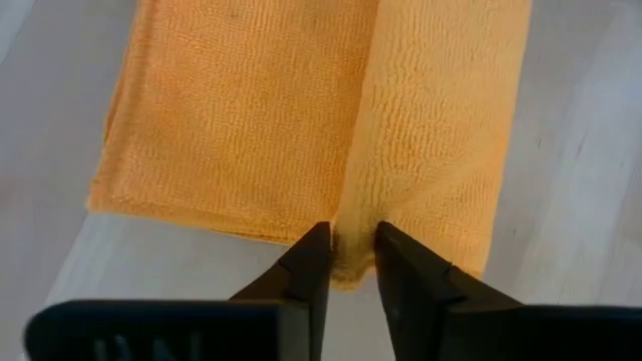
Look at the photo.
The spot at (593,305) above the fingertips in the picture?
no

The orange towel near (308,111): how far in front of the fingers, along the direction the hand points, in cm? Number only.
4.3

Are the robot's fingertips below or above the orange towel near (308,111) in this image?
below

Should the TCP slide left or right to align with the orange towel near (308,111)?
left

